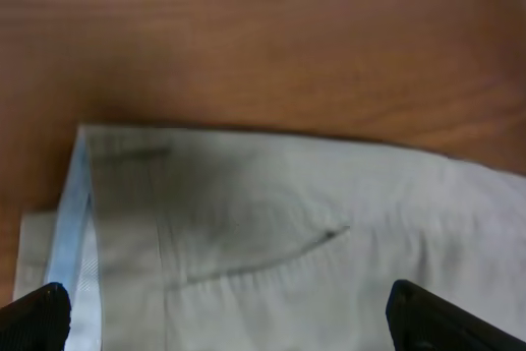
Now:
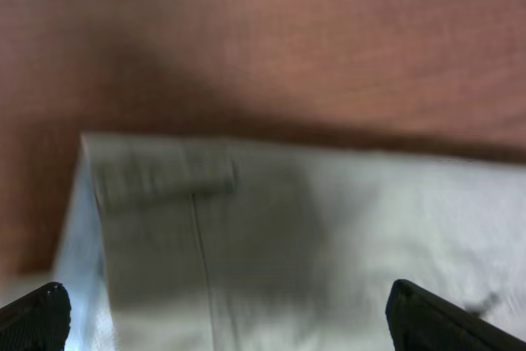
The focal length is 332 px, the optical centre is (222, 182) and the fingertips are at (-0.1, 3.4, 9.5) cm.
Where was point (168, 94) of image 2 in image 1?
[131, 103]
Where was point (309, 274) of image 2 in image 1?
[216, 202]
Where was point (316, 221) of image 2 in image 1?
[218, 171]
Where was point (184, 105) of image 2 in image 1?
[142, 110]
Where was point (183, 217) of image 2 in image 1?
[140, 169]
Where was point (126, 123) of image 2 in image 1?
[107, 119]
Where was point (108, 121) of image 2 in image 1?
[96, 116]
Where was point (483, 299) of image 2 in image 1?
[338, 226]
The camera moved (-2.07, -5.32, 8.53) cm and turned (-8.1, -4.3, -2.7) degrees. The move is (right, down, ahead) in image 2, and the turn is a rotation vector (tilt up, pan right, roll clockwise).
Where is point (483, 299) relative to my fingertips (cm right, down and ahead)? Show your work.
Match in image 1: (338, 226)
Lens distortion: small
Corrected for the turn = (338, 226) rotated by (8.1, 4.3, 2.7) degrees = (364, 186)
Disparity in x = 364 - 483 = -119 px
Pixels from centre = 364 - 222 = 142 px
Depth = (focal length * move right - pixels from centre * move ahead) / disparity = (332 * (-2.07) - 142 * 8.53) / (-119) = (-687.24 - 1211.26) / (-119) = -1898.5 / (-119) = 16.0 cm
Right of the camera: about 12.8 cm
Down from the camera: about 5.8 cm
Offset = (right, down, depth) - fingertips = (12.8, 5.8, 16.0) - (-0.1, 3.4, 9.5) = (12.9, 2.4, 6.5) cm
Is that point where the fingertips would close? no
